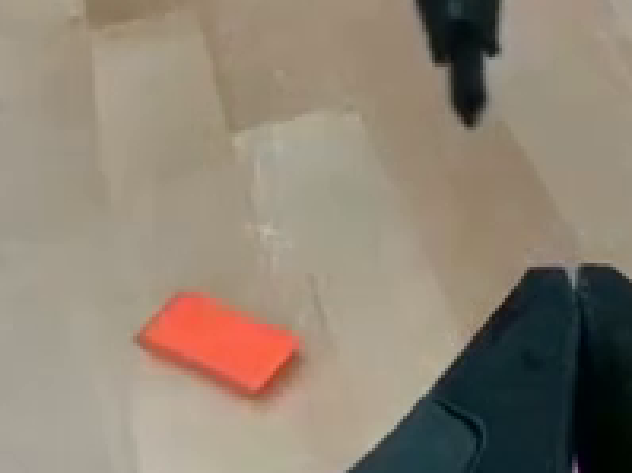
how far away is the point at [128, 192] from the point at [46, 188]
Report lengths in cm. 3.2 cm.
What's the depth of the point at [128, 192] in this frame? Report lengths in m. 0.373 m.
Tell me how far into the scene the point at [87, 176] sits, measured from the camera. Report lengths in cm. 38.5 cm.
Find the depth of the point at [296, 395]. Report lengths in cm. 29.6 cm.
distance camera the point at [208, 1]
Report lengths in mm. 461 mm.
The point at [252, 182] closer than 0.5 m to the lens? Yes.
